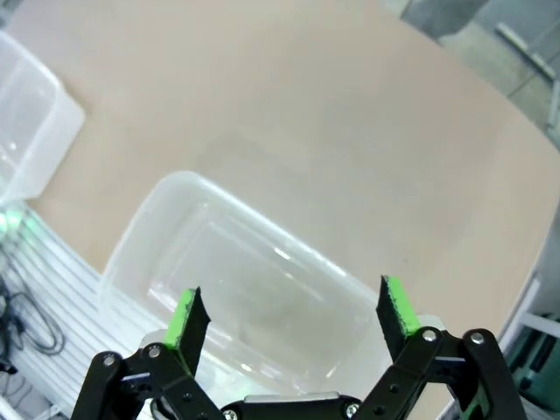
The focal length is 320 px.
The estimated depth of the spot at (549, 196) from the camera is 16.3 in.
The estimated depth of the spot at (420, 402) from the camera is 16.0 in.
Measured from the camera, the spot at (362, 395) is 16.2 in away.
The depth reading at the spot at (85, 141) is 17.0 in.
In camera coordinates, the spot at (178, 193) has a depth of 16.8 in.
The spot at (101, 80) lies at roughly 17.2 in from the camera.
